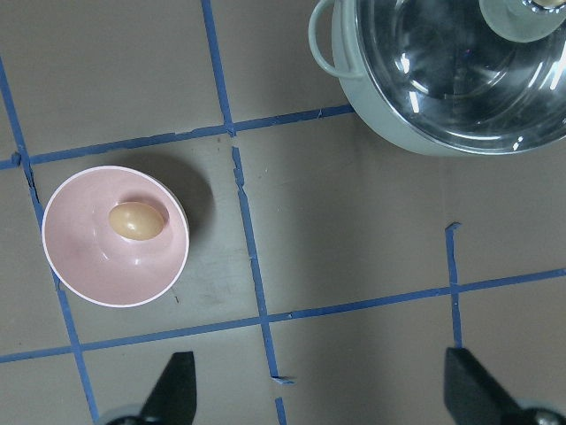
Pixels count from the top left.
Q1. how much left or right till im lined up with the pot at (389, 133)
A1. Right: 0.084 meters

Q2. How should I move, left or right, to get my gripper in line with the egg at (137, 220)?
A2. Left

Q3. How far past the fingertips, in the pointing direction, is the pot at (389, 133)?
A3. 0.231 meters

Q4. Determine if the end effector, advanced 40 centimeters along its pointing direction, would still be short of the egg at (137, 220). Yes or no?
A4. No

